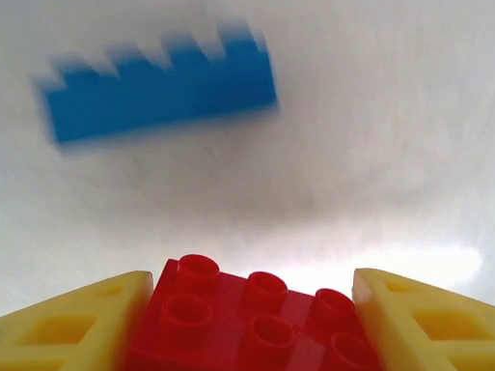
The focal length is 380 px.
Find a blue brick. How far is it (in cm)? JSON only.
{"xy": [97, 105], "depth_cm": 10.1}
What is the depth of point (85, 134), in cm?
10.2
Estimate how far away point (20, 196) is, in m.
0.136
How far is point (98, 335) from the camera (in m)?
0.062
